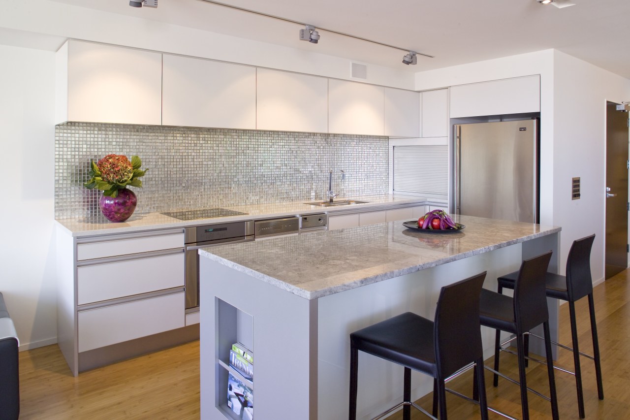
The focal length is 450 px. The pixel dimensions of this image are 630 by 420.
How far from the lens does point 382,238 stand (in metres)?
2.65

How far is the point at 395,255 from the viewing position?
2156 millimetres

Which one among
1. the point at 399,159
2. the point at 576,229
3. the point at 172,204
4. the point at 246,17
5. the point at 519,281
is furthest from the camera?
the point at 399,159

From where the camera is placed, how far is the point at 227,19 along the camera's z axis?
3338mm

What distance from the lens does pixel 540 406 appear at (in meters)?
2.57

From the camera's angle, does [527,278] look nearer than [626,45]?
Yes

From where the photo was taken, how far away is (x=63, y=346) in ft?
10.7

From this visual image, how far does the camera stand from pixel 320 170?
16.4 feet

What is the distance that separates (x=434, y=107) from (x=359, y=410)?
390 centimetres

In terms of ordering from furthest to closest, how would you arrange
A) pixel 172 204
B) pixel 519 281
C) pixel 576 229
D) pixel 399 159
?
1. pixel 399 159
2. pixel 576 229
3. pixel 172 204
4. pixel 519 281

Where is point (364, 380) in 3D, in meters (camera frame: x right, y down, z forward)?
(0.24, 0.82, 2.19)

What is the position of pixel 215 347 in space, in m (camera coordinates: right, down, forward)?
(-0.47, 0.65, 2.14)

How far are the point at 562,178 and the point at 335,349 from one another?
3412 mm

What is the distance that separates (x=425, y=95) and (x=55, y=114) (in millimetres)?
3823

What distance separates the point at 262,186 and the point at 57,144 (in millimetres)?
1817

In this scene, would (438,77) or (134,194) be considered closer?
(134,194)

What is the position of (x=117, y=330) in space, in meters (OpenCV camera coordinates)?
(-1.35, 0.83, 3.11)

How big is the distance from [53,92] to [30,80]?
16cm

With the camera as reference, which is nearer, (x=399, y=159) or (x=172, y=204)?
(x=172, y=204)

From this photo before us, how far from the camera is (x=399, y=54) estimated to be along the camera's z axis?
4430mm

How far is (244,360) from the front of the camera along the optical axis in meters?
2.04

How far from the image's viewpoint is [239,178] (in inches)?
170

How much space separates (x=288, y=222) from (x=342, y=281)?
2.26 m
